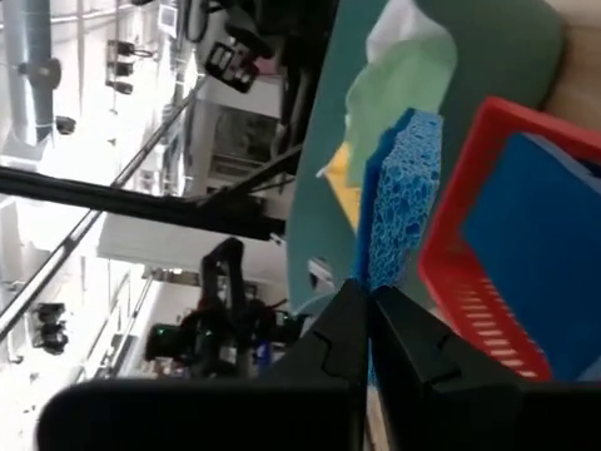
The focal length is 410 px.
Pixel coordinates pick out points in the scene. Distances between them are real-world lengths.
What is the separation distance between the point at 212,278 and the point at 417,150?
0.886 meters

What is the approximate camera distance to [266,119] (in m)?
4.895

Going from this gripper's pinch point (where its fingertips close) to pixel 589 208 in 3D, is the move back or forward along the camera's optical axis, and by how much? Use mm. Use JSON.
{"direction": "forward", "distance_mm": 35}

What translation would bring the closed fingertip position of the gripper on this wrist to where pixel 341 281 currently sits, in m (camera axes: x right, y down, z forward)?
(0.020, 0.033, 0.268)

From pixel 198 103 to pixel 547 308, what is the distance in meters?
4.944

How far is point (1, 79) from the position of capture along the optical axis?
11.533 ft

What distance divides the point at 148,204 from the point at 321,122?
397 mm

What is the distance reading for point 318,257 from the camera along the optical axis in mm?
406

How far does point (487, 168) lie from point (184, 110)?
15.962 ft

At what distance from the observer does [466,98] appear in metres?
0.224

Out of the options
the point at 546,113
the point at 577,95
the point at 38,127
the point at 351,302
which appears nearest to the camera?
the point at 351,302

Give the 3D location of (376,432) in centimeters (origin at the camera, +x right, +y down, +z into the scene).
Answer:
(7.7, 20.9, 40.4)

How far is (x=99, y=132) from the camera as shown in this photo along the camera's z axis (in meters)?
4.261

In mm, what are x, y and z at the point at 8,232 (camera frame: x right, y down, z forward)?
(-2548, 60, 3730)

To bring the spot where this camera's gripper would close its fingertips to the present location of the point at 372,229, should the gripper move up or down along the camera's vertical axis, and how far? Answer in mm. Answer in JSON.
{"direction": "up", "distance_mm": 18}

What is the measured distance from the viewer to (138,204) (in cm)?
68.7

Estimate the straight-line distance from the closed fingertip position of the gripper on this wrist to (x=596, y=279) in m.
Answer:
0.088

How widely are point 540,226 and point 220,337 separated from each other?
0.713 metres

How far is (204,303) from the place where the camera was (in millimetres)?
843

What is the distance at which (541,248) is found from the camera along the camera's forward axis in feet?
0.529

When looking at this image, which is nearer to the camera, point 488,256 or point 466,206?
point 488,256

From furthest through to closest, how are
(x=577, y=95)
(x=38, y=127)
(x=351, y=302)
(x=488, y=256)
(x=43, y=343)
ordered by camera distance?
(x=43, y=343)
(x=38, y=127)
(x=577, y=95)
(x=488, y=256)
(x=351, y=302)

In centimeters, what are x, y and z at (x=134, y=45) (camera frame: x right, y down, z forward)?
(-174.8, -190.5, 443.5)

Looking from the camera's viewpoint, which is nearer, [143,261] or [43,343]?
[143,261]

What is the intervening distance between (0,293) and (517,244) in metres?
4.634

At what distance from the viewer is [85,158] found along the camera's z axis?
4.094m

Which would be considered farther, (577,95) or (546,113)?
(546,113)
